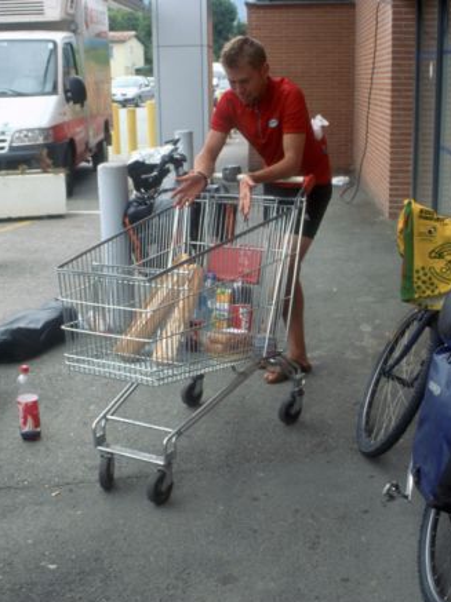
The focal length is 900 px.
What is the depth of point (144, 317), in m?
4.059
